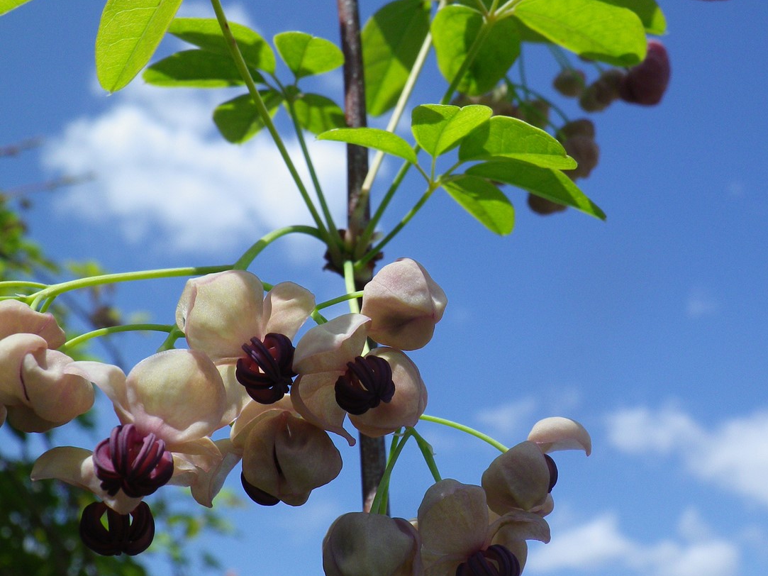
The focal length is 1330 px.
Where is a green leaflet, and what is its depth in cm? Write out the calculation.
Location: (538, 183)
Opposite edges: (475, 164), (603, 212)
Apparent size = √((603 − 475)² + (212 − 164)²) = 137 px
Actual size ≈ 3.8 cm
Depth = focal length × actual size / apparent size = 1330 × 3.8 / 137 = 36.9 cm
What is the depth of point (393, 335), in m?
0.304
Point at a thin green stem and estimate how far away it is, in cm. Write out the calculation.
Location: (112, 331)
Opposite edges: (57, 349), (172, 325)
Apparent size = √((172 − 57)² + (349 − 325)²) = 117 px
Actual size ≈ 2.8 cm
Depth = focal length × actual size / apparent size = 1330 × 2.8 / 117 = 31.8 cm
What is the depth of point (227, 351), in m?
0.298
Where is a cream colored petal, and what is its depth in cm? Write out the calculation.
Location: (177, 397)
Opposite edges: (142, 360), (215, 451)
Apparent size = √((215 − 142)² + (451 − 360)²) = 117 px
Actual size ≈ 2.5 cm
Depth = focal length × actual size / apparent size = 1330 × 2.5 / 117 = 28.4 cm
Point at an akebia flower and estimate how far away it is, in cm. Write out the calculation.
Location: (245, 330)
Opposite edges: (201, 277), (288, 386)
Apparent size = √((288 − 201)² + (386 − 277)²) = 139 px
Actual size ≈ 3.1 cm
Depth = focal length × actual size / apparent size = 1330 × 3.1 / 139 = 29.7 cm
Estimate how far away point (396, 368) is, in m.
0.300
